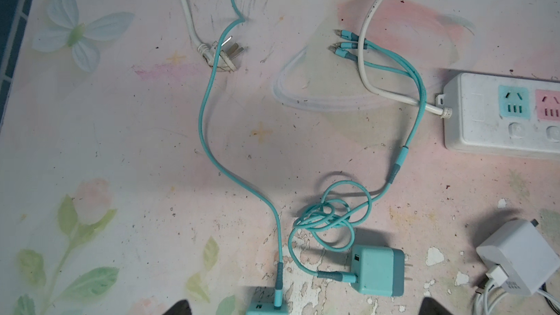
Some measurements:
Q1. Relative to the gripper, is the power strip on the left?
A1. No

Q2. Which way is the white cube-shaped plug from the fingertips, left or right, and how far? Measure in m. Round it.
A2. 0.21 meters right

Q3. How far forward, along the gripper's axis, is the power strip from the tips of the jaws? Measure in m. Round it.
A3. 0.18 meters

